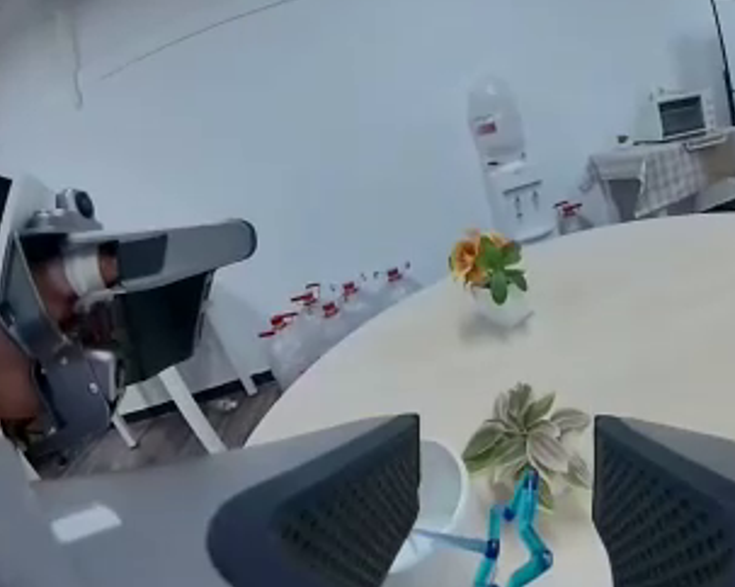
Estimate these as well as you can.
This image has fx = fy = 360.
Prompt: What is the depth value of point (251,326)? Answer in meters. Tell me briefly.
Response: 2.43 m or so.

Prompt: Between point (711,357) and point (733,90), how far is it? Answer in meters. Tell me briefly.
Response: Just about 2.74 m.

Prompt: In this image, which is closer: point (711,357) or point (566,226)? Answer in a sentence.
Response: That would be point (711,357).

Prompt: How far into the scene is point (406,236), counting from the camera? Answer in meters. Tell me briefly.
Response: 2.19 m, roughly.

Prompt: How much distance lies between point (416,120) and point (251,326), point to point? Answer in meters. Tell me briefly.
Response: About 1.60 m apart.

